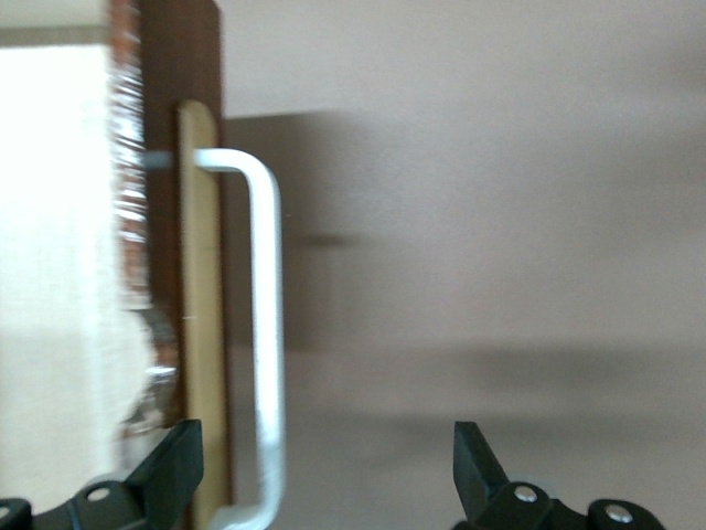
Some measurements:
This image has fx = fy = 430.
Question: Guess how far the surface at (332,502) is from the lens. (Unit: m) No need to be exact.
Answer: 0.33 metres

Question: What distance is the surface at (671,491) from the camera at (m)? No need to be exact.
Answer: 0.29 metres

Question: Is the surface at (65,292) nearer to the point the photo was taken from than the surface at (282,53)? (yes/no)
Answer: yes

Question: Say the depth of the surface at (308,39). (Unit: m) No need to be exact.
Answer: 0.31 metres

Question: How far is the surface at (483,48) from me, looking through this camera (m)? No need to be exact.
Answer: 0.30 metres

Question: What's the distance from my viewpoint to the surface at (675,343) (m)? No need to be exact.
Answer: 0.29 metres

Question: Can you measure the surface at (308,39) to the surface at (675,343) (m)? No need to be exact.
Answer: 0.34 metres

